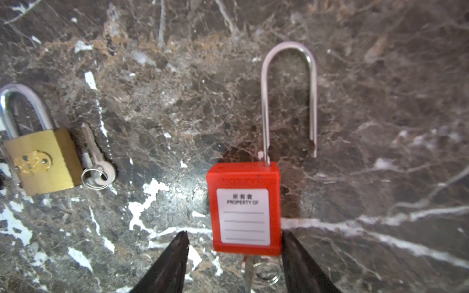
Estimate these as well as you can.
<question>Switching this landscape shot to portrait by rotating it 90 degrees to the left, is the steel shackle at (287, 45) above or below the key at (101, 165)?</question>
<answer>Above</answer>
<question>Suppose a caption reads 'the key at (101, 165) appears on the right side of the steel shackle at (287, 45)'. Is the caption correct?</question>
<answer>No</answer>
